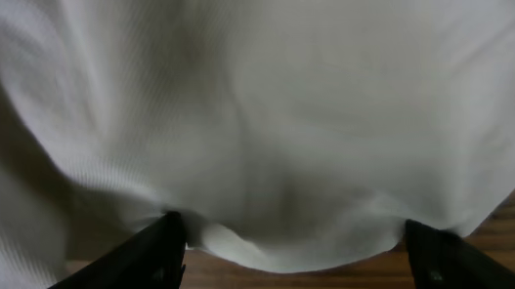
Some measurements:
Which ways, and how much each, should the gripper shift so its fingertips land on the pale grey garment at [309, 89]? No need to be exact.
Answer:
Go 0 cm to the right, 5 cm up and 1 cm back.
